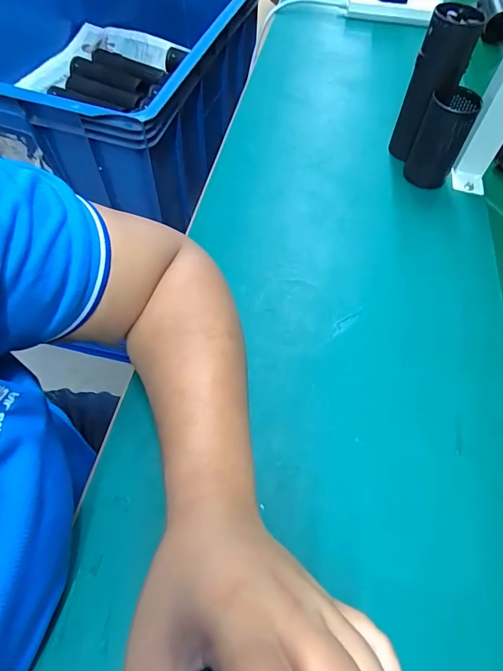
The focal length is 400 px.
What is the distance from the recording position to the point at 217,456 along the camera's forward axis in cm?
23.8

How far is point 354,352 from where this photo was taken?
1.232 feet

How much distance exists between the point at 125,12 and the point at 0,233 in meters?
1.004

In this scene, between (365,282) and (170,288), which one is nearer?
(170,288)

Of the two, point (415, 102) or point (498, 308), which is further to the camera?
point (415, 102)

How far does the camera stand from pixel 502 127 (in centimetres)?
45.2

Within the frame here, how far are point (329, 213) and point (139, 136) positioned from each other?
28.7 centimetres

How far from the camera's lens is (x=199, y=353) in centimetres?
27.4

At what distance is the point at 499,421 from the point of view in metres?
0.339

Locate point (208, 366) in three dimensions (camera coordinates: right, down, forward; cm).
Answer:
(-2.7, 2.0, 27.1)

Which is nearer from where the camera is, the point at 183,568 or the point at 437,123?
the point at 183,568

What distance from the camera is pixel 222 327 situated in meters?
0.294

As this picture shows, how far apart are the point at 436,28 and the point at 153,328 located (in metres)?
0.421

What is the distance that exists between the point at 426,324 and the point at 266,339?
159mm

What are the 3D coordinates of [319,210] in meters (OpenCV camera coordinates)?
(0.084, -0.153, 0.480)

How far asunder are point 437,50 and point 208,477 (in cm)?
47.9

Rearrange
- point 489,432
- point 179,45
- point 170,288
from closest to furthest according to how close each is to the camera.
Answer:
point 170,288
point 489,432
point 179,45

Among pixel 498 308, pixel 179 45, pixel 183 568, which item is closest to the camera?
pixel 183 568

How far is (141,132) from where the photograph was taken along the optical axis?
0.547 meters

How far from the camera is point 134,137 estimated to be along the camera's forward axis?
1.819 feet

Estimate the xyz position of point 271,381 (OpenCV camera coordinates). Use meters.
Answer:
(0.019, 0.040, 0.360)

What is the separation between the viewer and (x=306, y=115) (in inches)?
21.90

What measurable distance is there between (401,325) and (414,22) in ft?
2.204
